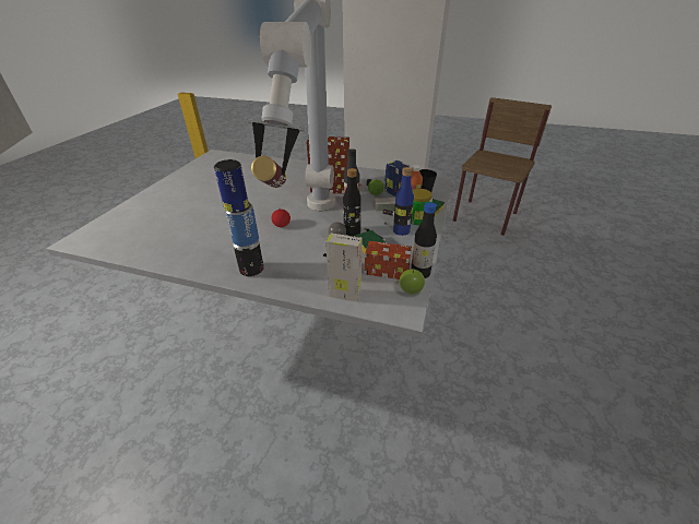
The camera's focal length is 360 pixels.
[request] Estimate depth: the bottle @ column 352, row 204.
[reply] 117.6 centimeters
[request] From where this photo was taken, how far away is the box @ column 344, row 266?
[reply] 93.1 centimeters
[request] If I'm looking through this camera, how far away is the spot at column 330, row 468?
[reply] 143.1 centimeters
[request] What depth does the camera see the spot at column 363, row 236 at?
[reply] 119.7 centimeters
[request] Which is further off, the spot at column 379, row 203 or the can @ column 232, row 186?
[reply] the spot at column 379, row 203
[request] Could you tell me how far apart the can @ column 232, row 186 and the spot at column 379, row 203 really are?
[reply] 62.6 centimeters
